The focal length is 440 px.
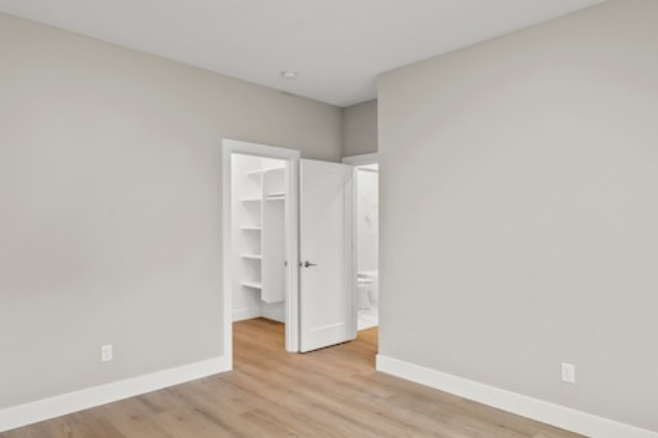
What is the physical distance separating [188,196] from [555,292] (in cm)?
292

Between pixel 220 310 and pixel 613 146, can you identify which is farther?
pixel 220 310

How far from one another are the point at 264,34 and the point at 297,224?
1.97m

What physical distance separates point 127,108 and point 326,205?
2.22 meters

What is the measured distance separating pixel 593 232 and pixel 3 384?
13.0 ft

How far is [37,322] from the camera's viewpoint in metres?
2.89

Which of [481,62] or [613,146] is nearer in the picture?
[613,146]

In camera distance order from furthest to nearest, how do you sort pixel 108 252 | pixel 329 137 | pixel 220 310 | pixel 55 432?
pixel 329 137
pixel 220 310
pixel 108 252
pixel 55 432

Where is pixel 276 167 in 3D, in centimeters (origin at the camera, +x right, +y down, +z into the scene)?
(-73, -70, 593)

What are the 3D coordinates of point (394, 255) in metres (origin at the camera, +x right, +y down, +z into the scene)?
(0.59, 0.34, 3.97)

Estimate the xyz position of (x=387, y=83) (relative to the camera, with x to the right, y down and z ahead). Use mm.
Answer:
(523, -1236, 4013)

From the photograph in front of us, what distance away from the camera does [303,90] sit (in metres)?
4.48

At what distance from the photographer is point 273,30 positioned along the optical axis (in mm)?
3098

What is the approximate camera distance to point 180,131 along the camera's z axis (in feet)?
12.1

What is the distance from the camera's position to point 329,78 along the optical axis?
415 cm

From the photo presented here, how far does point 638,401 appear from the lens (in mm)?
2687

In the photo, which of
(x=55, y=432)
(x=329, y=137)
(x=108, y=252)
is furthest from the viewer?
(x=329, y=137)

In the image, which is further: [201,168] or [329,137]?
[329,137]

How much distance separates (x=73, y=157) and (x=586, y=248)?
358 cm

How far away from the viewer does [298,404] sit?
128 inches

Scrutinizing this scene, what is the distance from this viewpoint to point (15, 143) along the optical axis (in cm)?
281

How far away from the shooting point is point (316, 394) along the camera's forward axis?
11.3ft

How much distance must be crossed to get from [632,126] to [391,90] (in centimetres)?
188
